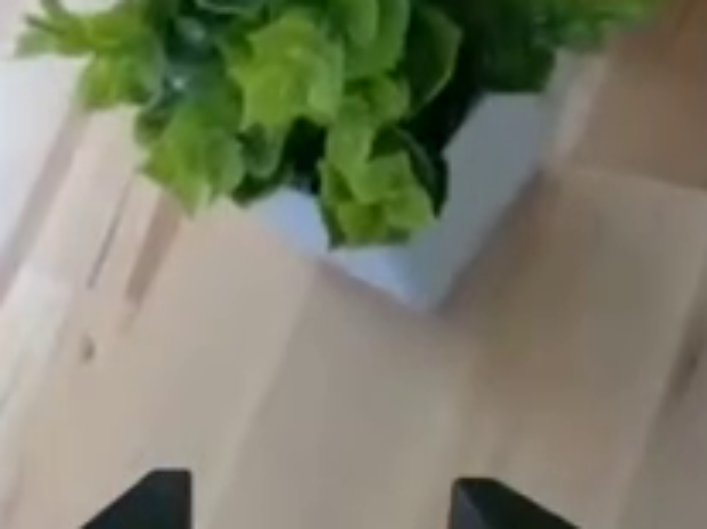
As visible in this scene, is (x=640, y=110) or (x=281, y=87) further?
(x=640, y=110)

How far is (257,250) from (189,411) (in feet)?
0.16

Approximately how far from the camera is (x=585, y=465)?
0.26m

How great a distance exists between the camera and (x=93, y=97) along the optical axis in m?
0.20

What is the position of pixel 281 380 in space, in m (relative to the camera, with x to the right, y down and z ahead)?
(-0.019, 0.030, 0.283)

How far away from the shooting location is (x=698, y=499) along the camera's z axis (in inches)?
9.67

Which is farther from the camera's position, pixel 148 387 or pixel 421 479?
pixel 148 387

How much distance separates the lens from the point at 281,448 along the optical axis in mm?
275

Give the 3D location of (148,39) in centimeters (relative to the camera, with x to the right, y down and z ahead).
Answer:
(-3.7, -4.0, 19.6)

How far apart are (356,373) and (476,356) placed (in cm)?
3.0

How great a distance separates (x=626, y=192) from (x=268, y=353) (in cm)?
9.8

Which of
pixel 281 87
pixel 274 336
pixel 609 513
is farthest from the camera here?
pixel 274 336

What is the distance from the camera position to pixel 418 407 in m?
0.27

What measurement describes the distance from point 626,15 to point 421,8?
3.4cm

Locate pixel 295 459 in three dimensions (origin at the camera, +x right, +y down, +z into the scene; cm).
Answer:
(-1.5, 4.9, 27.3)

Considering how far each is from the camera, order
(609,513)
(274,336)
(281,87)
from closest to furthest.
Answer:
(281,87), (609,513), (274,336)

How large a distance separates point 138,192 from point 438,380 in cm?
10.8

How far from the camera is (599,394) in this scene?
10.29 inches

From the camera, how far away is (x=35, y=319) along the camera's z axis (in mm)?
311

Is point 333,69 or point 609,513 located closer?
point 333,69

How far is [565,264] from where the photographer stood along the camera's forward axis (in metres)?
0.28

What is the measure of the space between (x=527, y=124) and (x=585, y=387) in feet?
0.20

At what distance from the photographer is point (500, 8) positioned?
0.656ft
